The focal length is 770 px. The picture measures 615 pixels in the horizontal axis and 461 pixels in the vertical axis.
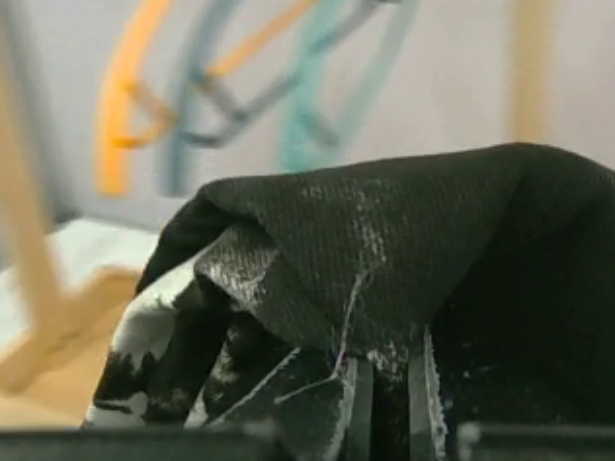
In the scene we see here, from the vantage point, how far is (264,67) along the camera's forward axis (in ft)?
3.147

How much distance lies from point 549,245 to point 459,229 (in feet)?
0.118

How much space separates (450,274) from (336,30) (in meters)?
0.786

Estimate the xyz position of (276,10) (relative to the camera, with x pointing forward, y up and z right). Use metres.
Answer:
(0.909, 0.263, -0.036)

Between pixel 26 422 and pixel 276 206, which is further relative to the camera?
pixel 26 422

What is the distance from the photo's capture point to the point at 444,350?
0.322ft

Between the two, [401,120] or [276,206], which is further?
[401,120]

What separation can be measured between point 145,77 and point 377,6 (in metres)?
0.375

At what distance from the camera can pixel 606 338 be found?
14.8cm

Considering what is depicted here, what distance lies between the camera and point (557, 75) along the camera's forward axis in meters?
0.784

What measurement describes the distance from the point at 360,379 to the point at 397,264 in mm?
19

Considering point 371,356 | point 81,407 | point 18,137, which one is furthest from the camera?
point 81,407

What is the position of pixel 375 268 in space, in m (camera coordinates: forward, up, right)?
(0.103, -0.005, 0.009)

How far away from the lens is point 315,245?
0.106 metres

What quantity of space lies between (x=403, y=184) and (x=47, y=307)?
828 millimetres

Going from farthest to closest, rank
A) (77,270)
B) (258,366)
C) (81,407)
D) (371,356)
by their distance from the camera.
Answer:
(77,270)
(81,407)
(258,366)
(371,356)

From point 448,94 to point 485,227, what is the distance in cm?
77.0

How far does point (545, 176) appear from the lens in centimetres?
12.9

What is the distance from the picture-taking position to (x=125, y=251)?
3.661 ft

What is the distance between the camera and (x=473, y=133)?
868 mm

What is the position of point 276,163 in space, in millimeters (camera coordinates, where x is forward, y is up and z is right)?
(1026, 91, -39)

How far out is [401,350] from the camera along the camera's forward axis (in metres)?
0.098

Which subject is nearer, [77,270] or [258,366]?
[258,366]
